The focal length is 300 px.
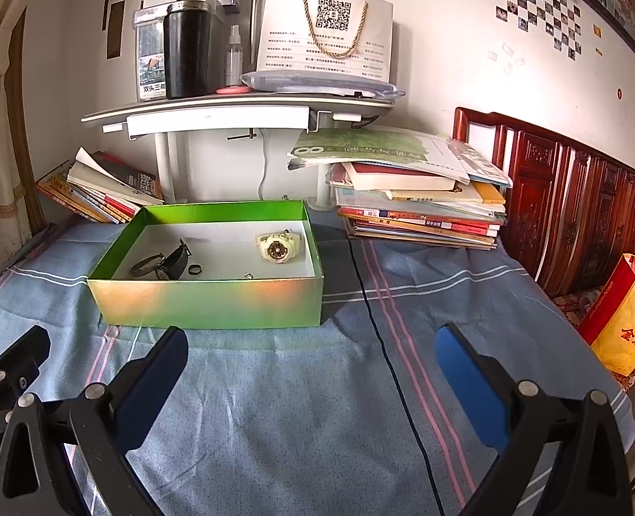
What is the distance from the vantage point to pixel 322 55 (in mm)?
419

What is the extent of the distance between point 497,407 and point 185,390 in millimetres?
272

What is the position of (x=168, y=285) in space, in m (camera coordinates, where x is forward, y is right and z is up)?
(0.277, -0.153, -0.030)

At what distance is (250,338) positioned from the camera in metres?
0.317

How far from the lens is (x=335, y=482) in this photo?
0.613ft

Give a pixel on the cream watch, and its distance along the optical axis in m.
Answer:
(281, 245), 0.429 m

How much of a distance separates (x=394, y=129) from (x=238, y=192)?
0.380 metres

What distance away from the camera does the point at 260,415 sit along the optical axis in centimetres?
23.9

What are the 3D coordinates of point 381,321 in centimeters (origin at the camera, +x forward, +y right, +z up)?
(35.0, 7.8, -7.8)

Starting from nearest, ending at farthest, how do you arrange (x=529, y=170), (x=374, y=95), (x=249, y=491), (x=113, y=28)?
(x=249, y=491)
(x=374, y=95)
(x=113, y=28)
(x=529, y=170)

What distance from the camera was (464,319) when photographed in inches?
13.77

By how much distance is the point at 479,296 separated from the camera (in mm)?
384

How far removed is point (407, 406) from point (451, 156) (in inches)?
14.44

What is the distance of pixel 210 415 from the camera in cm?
23.1

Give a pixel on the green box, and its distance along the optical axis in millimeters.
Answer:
(208, 305), 298 millimeters

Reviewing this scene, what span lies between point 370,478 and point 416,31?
0.770 metres

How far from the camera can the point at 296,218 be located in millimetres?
477

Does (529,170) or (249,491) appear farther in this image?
(529,170)

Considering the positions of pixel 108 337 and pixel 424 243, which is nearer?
pixel 108 337
